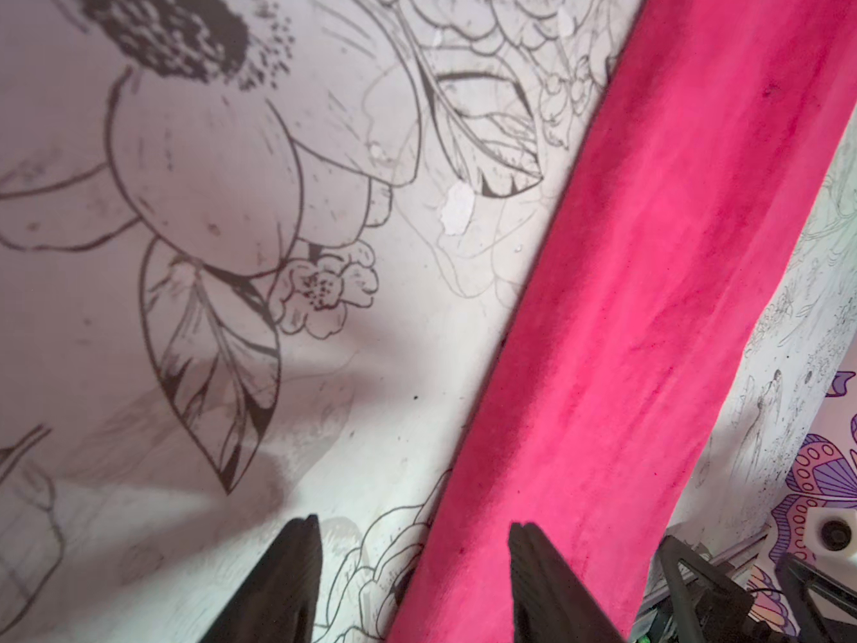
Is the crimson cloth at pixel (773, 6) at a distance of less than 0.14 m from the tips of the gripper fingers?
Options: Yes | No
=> No
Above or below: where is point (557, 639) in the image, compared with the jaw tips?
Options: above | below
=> below
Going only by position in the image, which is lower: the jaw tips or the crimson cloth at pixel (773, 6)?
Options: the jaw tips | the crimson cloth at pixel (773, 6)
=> the jaw tips
